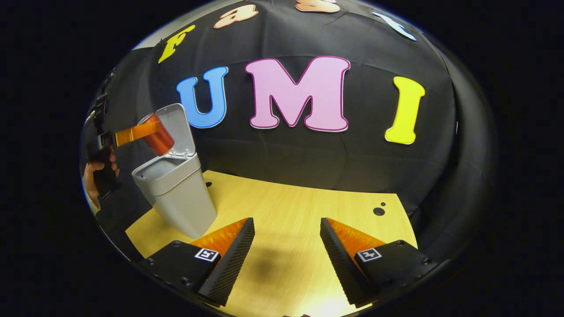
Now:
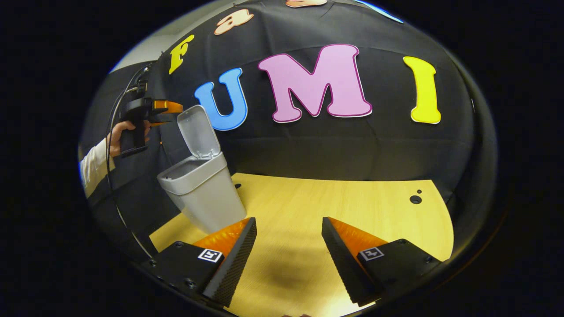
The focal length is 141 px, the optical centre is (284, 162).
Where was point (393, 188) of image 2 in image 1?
[358, 199]
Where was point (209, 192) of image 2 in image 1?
[183, 193]
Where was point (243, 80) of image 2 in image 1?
[228, 80]
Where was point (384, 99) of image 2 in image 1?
[362, 117]
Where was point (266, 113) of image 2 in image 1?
[244, 117]
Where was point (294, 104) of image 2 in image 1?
[273, 112]
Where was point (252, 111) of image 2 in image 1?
[231, 112]
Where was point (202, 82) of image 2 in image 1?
[187, 76]
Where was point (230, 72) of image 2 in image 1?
[216, 70]
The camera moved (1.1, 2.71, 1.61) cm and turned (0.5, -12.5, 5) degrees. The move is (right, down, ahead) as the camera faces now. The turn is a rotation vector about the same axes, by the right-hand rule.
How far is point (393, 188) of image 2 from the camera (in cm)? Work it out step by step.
Same point in image 1: (358, 199)
Lens distortion: too large to triangulate
Depth by eye ≈ 40.9 cm
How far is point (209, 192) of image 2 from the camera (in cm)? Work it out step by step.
Same point in image 1: (183, 193)
Lens distortion: too large to triangulate
Depth by eye ≈ 33.8 cm
